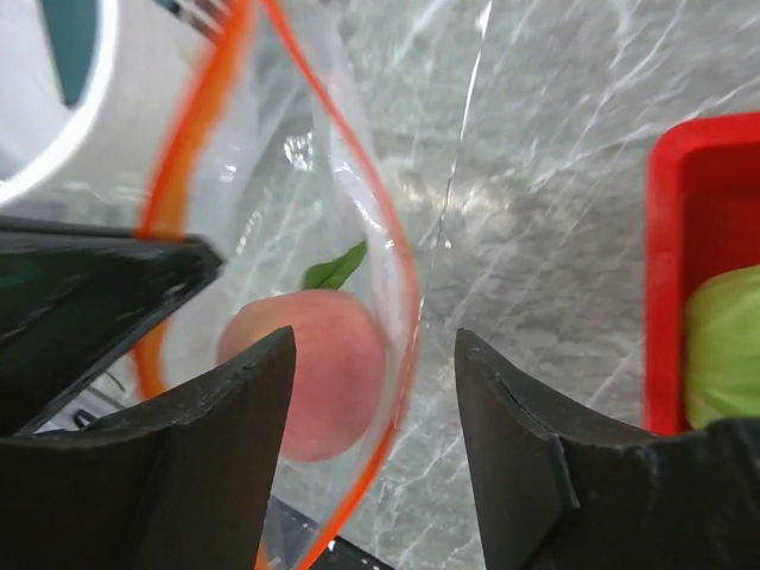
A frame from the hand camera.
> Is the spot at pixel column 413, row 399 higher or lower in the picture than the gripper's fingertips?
lower
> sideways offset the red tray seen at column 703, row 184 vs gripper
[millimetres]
174 mm to the right
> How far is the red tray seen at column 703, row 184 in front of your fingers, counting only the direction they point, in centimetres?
12.0 cm
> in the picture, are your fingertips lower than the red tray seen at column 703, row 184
yes
